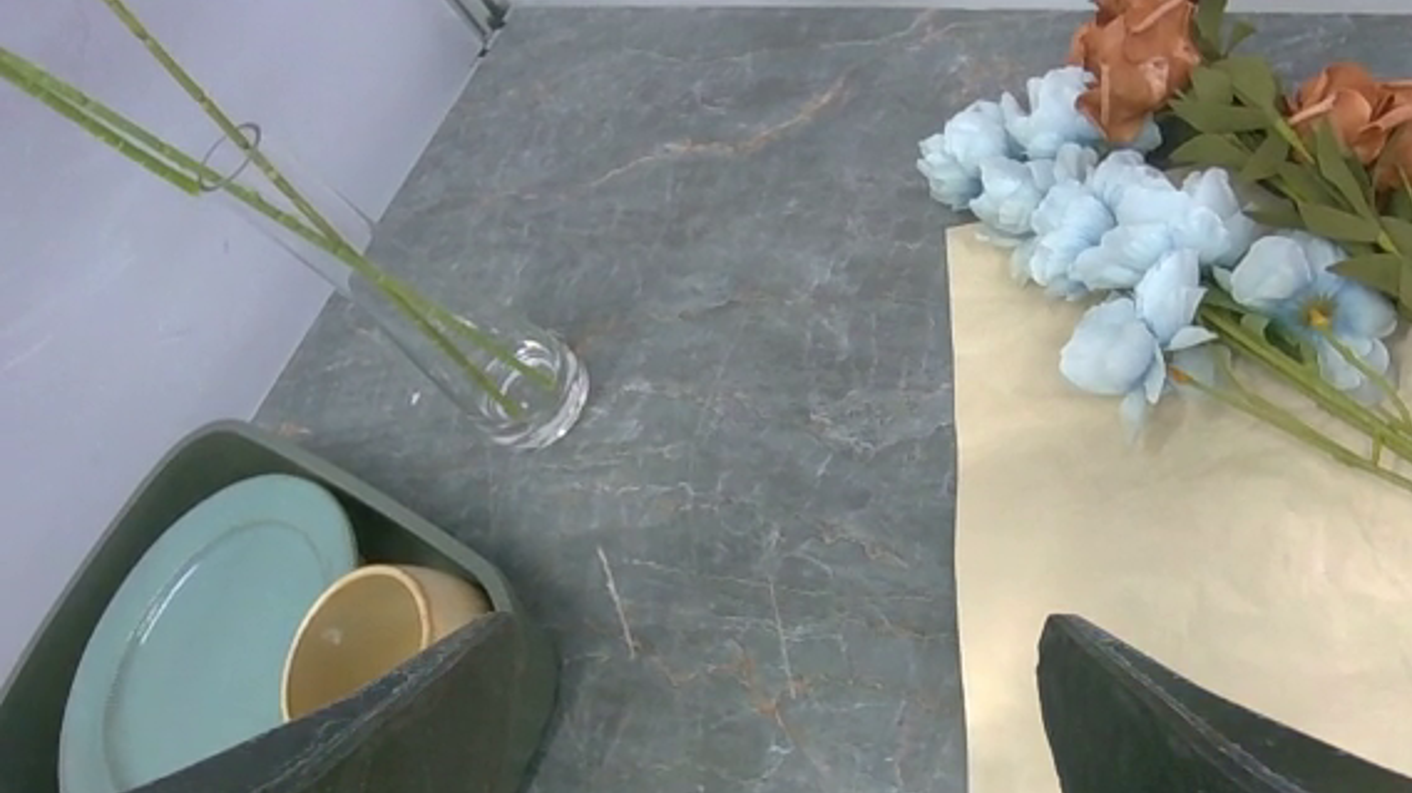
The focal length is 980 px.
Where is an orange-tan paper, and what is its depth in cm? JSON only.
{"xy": [1306, 587], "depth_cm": 35.8}
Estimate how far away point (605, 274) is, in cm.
59.5
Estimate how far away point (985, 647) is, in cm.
39.9
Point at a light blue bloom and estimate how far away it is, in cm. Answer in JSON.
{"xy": [1283, 282], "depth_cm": 36.5}
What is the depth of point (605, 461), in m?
0.533
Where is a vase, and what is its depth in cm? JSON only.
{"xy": [505, 369], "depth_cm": 53.4}
